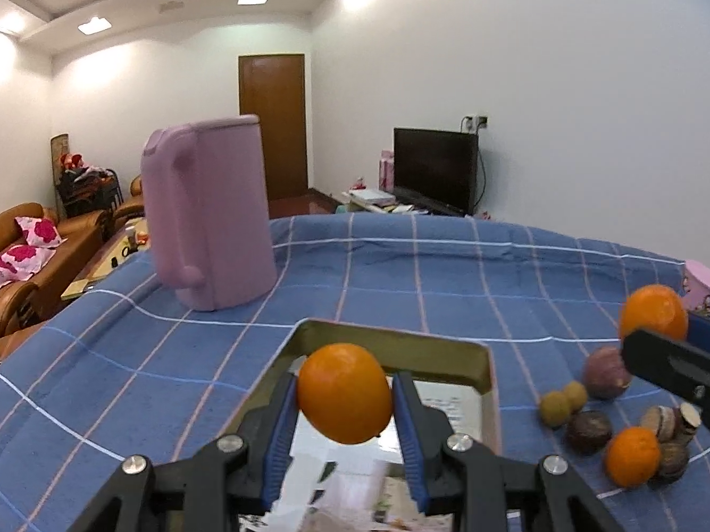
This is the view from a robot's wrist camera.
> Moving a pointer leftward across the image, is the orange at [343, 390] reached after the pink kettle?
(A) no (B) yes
(A)
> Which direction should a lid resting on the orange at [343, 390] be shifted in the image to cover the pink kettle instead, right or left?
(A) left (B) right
(A)
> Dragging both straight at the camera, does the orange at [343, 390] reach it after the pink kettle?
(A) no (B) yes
(A)
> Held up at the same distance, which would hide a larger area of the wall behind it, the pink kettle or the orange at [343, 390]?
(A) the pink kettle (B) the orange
(A)
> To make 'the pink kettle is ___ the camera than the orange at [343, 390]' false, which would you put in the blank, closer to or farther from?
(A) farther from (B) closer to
(B)
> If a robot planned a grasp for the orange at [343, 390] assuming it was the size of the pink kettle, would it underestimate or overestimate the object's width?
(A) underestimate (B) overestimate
(B)
